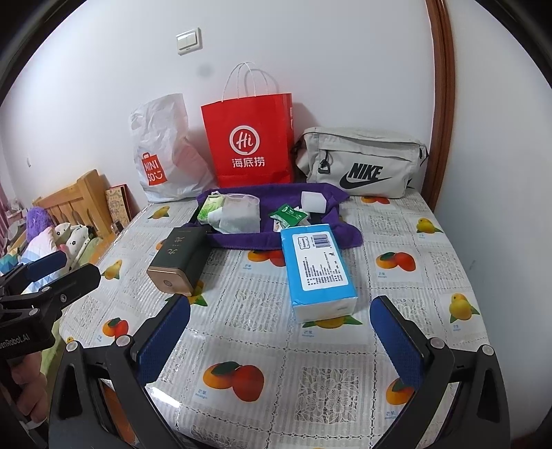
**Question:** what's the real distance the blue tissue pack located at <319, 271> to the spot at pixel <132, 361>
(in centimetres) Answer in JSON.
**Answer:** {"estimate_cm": 26.3}

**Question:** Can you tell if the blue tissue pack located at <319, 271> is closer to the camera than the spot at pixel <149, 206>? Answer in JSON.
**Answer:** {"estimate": true}

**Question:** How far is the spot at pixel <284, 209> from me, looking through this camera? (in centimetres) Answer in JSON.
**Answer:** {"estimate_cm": 50.2}

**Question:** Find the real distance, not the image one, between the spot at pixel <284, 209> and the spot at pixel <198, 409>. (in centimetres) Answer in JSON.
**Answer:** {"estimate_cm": 43.9}

